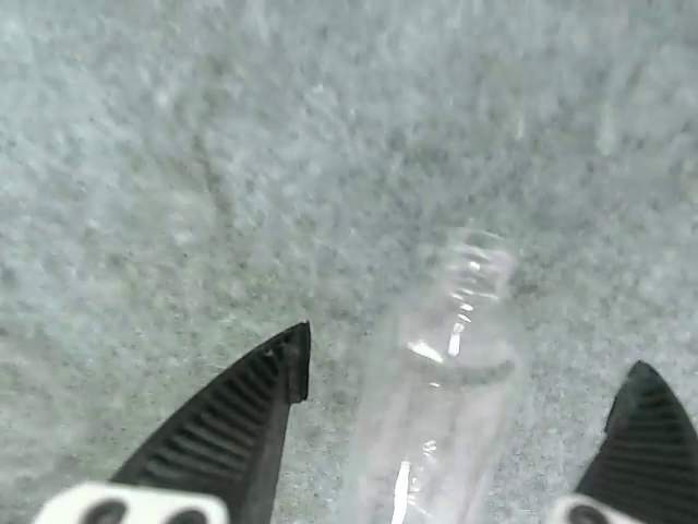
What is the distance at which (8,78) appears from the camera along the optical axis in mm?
122

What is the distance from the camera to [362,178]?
13.3 cm

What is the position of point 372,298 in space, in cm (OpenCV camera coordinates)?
(0.4, 1.1, 14.7)

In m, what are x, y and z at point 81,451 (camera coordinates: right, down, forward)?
(-0.092, 0.062, 0.162)

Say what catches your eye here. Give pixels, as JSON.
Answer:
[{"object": "clear bottle", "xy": [442, 405]}]

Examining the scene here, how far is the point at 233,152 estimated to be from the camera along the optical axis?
129 mm

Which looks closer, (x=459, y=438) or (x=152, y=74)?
(x=152, y=74)

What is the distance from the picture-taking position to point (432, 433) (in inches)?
6.26

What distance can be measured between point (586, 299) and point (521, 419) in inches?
1.84

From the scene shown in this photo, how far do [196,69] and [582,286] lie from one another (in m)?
0.12

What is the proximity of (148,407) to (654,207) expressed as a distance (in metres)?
0.16

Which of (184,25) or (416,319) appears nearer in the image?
(184,25)

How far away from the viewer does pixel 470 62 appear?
123 mm

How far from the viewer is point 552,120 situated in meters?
0.13

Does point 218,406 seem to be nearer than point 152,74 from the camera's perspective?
Yes

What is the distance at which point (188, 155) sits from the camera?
129 mm

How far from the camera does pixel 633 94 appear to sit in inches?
5.01

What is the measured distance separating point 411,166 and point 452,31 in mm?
34
